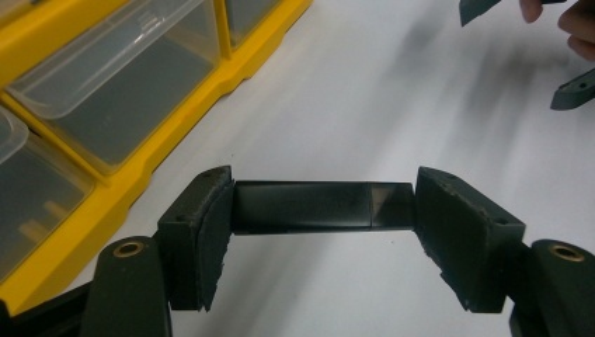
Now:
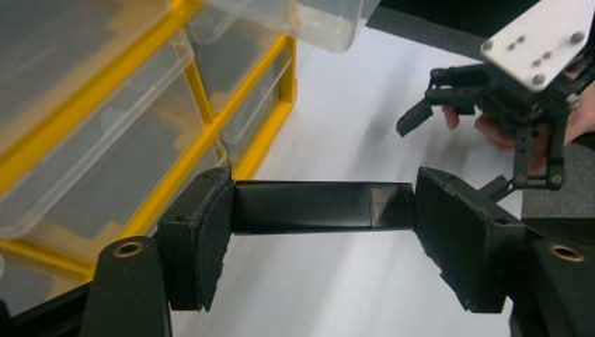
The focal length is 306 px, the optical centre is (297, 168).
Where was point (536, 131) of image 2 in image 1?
out of view
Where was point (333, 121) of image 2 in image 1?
[364, 21]
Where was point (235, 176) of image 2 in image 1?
[233, 58]
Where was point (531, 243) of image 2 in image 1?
on the gripper
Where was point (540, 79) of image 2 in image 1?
out of view
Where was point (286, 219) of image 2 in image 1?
on the gripper
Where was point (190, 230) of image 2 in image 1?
on the gripper
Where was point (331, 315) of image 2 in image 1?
[352, 246]
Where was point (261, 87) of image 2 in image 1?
out of view
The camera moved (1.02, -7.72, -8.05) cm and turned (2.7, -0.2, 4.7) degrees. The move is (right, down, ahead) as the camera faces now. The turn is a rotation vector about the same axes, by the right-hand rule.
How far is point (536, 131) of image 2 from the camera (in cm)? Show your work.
Same point in image 1: out of view, so can't triangulate
Depth: about 25.2 cm
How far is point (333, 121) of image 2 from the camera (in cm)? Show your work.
Same point in image 1: (364, 21)
Lens distortion: small
With the camera's turn undone = (364, 21) rotated by (-2.7, 0.2, -4.7) degrees = (352, 33)
Disparity in y = 33 - 121 = -88 px
Pixels from centre = 33 - 168 = -135 px
Depth = (focal length * move down - pixels from centre * move ahead) / disparity = (306 * (-7.72) - (-135) * (-8.05)) / (-88) = (-2362.32 - 1086.75) / (-88) = -3449.07 / (-88) = 39.2 cm
